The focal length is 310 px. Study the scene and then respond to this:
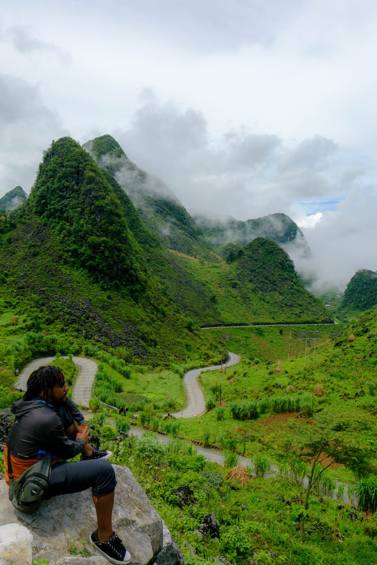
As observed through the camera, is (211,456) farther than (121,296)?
No

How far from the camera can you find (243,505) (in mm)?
11845

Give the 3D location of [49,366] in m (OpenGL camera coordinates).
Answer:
(-1.80, -1.08, -4.02)

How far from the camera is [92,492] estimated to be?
399 centimetres

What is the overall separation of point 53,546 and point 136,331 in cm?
5183

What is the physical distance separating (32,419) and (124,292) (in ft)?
198

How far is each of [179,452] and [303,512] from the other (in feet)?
25.5

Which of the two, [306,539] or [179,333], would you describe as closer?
[306,539]

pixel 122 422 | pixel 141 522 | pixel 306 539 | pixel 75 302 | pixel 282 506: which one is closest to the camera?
pixel 141 522

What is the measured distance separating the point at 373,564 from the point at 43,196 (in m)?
78.0

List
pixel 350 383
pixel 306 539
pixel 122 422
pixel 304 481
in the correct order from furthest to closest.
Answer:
pixel 350 383 > pixel 122 422 > pixel 304 481 > pixel 306 539

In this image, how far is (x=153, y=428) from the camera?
21.9 m

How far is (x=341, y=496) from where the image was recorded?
544 inches

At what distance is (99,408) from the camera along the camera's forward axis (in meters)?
24.5

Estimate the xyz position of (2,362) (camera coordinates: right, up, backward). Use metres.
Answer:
(-16.94, -7.24, -28.28)

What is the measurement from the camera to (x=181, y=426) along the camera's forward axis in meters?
23.4

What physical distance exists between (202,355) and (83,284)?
88.0ft

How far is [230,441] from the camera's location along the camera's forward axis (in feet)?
64.8

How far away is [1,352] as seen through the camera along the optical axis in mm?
30166

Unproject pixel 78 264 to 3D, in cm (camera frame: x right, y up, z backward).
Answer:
(-2186, 363, -6186)

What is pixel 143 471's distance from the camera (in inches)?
405

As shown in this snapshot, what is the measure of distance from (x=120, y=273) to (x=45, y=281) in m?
15.5
